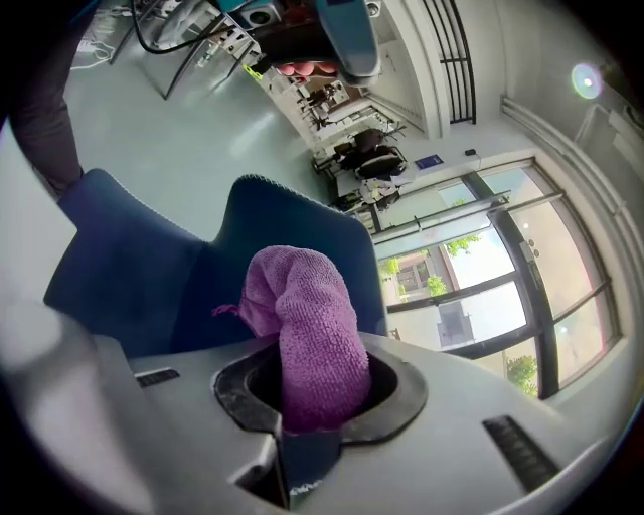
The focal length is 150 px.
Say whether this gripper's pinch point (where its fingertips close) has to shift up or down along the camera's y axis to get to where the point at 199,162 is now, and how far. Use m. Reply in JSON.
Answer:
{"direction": "up", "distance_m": 0.751}

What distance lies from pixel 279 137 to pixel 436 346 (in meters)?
3.565

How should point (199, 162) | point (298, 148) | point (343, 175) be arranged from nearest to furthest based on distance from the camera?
point (199, 162) → point (298, 148) → point (343, 175)

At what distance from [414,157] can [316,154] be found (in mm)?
1883

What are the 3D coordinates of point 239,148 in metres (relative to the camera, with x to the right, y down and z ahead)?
(-0.847, -1.060, 1.213)

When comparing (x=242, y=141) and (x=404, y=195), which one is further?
(x=404, y=195)

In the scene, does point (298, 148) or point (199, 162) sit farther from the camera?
point (298, 148)

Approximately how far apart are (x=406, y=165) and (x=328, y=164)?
1411 millimetres

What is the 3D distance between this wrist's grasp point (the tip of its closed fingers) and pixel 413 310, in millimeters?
2146

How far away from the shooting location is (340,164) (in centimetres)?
246.7

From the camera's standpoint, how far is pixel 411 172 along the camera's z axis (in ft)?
6.919

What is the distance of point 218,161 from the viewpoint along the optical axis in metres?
0.992

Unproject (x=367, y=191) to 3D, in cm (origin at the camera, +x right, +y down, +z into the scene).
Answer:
(64.4, -94.2, 212.9)

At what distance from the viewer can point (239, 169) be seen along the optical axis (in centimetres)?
117.6

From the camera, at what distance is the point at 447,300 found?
155.5 cm

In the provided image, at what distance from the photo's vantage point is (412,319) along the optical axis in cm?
173.2

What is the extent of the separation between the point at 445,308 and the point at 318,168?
3037 mm

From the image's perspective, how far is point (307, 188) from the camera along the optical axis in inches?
84.56

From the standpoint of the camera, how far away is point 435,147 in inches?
83.93

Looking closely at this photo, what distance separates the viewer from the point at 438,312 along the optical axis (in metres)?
1.588

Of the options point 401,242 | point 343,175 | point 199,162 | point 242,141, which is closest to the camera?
point 199,162

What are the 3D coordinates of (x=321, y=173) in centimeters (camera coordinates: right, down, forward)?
(-6.7, -162.8, 283.2)

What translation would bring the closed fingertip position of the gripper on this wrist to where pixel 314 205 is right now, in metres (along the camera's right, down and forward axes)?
(-0.010, -0.133, 0.134)

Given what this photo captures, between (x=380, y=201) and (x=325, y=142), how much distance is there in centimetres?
238.9

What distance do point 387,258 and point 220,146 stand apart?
8.074 feet

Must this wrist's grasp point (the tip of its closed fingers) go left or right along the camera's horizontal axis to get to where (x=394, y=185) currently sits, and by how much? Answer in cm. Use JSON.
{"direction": "right", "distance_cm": 110.4}
